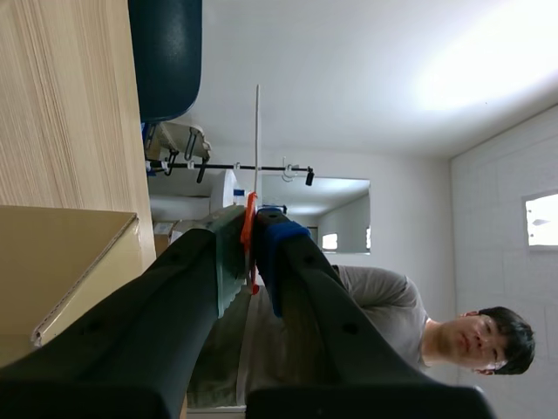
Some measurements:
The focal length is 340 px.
(1) Between point 383,239 and point 195,394, what's closest to the camera?
Solution: Point 195,394 sits closer.
(2) Between point 493,187 and point 62,235, what's closest to the camera?
Solution: Point 62,235 sits closer.
(3) Between point 187,76 and point 253,61, what's closest to the camera?
Solution: Point 187,76 sits closer.
(4) How far away does point 57,285 sit from the point where this was shot? A rough figure will do.
Solution: Approximately 5 in.
